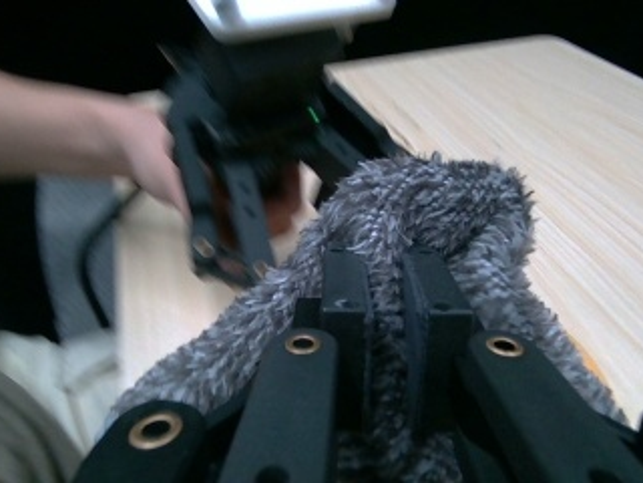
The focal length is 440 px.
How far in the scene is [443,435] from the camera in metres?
0.080

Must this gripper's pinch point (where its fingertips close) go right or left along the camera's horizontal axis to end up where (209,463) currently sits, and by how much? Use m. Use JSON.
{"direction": "left", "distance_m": 0.028}

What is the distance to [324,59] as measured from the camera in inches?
6.63

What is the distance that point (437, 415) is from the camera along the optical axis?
0.248 feet

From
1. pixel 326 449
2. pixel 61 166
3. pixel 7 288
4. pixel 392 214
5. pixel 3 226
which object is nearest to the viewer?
pixel 326 449

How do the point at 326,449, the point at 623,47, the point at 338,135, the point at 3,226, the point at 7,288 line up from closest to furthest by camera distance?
the point at 326,449, the point at 338,135, the point at 3,226, the point at 7,288, the point at 623,47

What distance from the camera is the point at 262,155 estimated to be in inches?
7.30

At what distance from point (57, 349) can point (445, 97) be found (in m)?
0.452

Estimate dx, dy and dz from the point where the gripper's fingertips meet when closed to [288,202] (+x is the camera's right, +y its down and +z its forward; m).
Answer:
(-0.029, -0.027, 0.116)

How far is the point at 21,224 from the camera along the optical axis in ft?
1.314

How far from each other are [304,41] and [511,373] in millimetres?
140

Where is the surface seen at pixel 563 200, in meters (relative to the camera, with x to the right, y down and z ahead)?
(0.199, -0.034, 0.352)

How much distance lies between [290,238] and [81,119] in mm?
155

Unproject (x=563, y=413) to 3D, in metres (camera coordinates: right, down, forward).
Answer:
(0.030, 0.021, 0.053)

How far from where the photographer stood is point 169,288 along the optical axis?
289mm

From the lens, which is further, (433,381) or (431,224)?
(431,224)

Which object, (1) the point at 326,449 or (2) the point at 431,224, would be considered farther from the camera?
(2) the point at 431,224

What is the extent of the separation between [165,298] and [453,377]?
0.245 meters

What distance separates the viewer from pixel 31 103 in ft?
0.910

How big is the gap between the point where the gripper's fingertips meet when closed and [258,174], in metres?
0.089

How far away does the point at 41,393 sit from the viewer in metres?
0.321

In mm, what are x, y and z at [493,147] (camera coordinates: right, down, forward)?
(164, -89, 412)

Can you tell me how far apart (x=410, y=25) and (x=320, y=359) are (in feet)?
2.621

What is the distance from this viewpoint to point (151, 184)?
0.858ft

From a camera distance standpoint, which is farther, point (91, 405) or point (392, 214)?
point (91, 405)

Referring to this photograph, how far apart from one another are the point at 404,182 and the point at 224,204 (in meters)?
0.104

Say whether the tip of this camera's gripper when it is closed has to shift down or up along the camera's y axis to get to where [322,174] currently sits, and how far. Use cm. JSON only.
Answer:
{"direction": "up", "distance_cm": 3.7}
